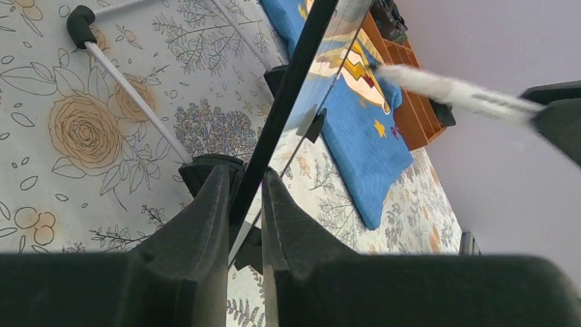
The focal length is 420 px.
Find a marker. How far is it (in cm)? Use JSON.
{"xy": [458, 94], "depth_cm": 16.1}
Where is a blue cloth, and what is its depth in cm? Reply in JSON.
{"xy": [364, 140], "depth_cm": 48.8}
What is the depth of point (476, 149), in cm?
83.4
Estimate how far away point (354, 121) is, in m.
0.490
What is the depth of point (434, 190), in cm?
74.4
